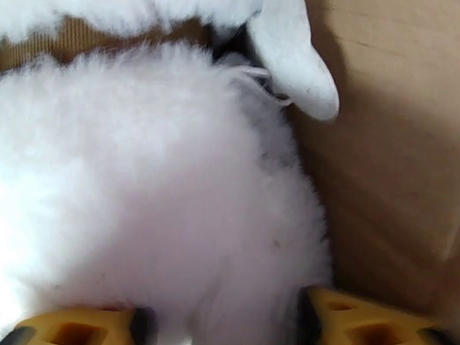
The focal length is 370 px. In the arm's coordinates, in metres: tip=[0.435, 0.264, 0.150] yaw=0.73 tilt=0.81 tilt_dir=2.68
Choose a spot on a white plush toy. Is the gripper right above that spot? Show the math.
White plush toy: pixel (125, 201)
Going straight down, the gripper lands at: (232, 301)
Gap right in the picture ≈ -0.018 m
Gap up in the picture ≈ 0.027 m
Picture right, in the arm's axes = (cos(yaw), sin(yaw)) = (cos(0.73), sin(0.73)) = (0.745, 0.667)
Picture up, in the arm's axes = (-sin(yaw), cos(yaw)) = (-0.667, 0.745)
Move = gap right * picture right + gap up * picture up = -0.018 * (0.745, 0.667) + 0.027 * (-0.667, 0.745) = (-0.031, 0.008) m
Goal = tip + move = (0.435, 0.264) + (-0.031, 0.008) = (0.404, 0.272) m
Length of the move = sqrt((-0.031)^2 + 0.008^2) = 0.032 m
Lined up (within 0.02 m)? 0.032 >= 0.02, so no
